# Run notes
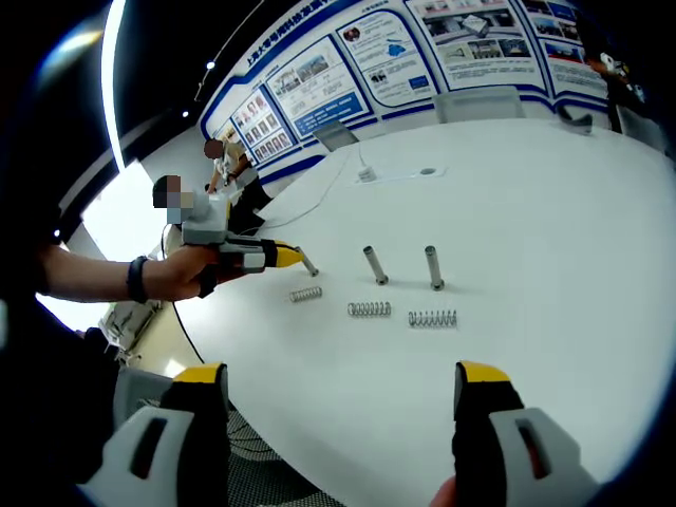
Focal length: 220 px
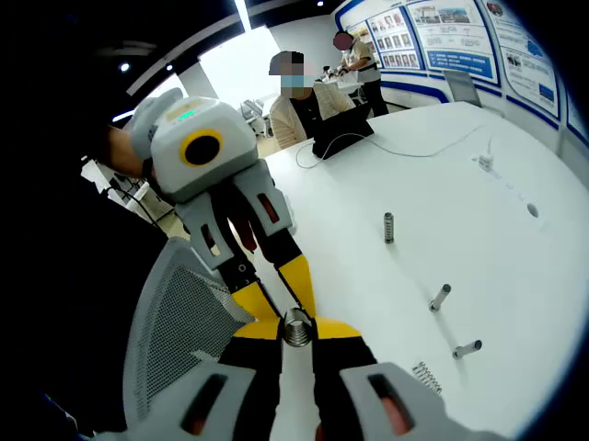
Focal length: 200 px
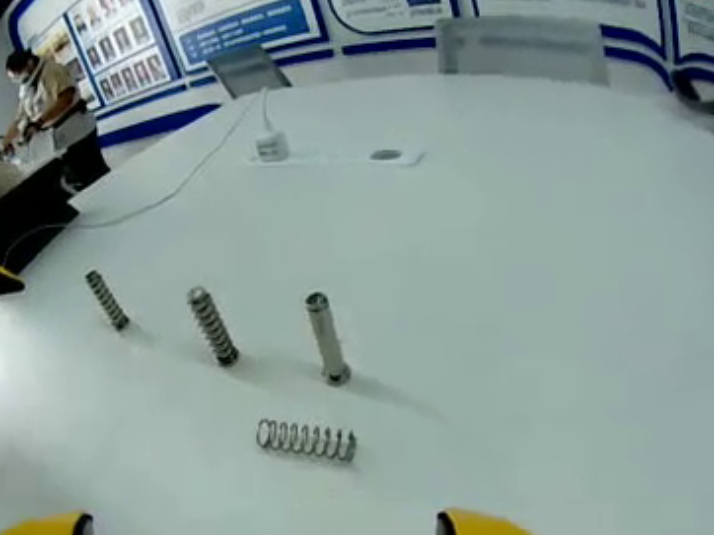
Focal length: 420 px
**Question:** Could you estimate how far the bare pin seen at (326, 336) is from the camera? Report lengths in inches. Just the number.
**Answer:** 8.5

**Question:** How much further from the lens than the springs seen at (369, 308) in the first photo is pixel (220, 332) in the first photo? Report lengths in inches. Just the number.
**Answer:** 4.3

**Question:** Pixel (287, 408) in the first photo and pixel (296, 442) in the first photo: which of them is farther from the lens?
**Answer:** pixel (287, 408) in the first photo

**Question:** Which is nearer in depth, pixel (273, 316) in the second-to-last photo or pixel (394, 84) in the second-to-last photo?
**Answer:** pixel (273, 316) in the second-to-last photo

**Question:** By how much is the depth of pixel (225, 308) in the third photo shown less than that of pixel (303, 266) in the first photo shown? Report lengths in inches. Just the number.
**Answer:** 3.7

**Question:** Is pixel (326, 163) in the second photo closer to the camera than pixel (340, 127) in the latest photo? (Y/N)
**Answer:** Y

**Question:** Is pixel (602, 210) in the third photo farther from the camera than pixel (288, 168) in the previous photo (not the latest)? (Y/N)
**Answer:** N

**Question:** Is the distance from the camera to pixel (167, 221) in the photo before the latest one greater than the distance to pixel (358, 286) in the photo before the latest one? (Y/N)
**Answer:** Y

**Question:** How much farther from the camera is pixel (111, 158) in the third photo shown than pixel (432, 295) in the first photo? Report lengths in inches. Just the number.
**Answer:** 127.4

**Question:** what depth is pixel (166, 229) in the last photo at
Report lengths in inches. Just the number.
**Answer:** 18.3

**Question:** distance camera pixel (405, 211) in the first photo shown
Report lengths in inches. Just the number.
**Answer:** 15.4

